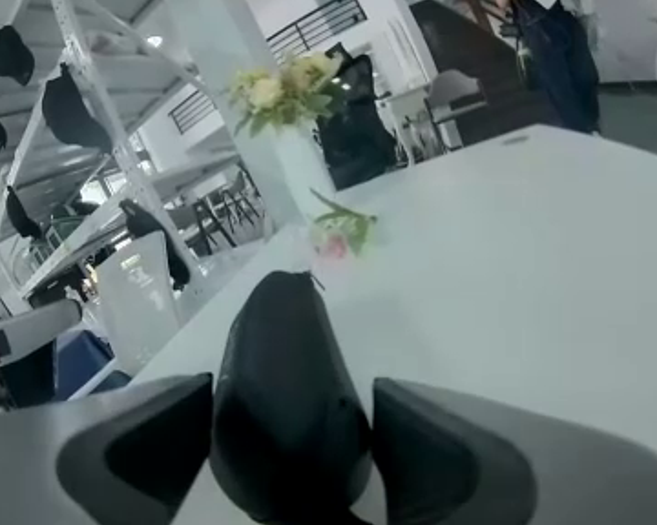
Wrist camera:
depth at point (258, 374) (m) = 0.102
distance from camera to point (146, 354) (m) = 0.639
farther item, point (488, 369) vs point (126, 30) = point (126, 30)
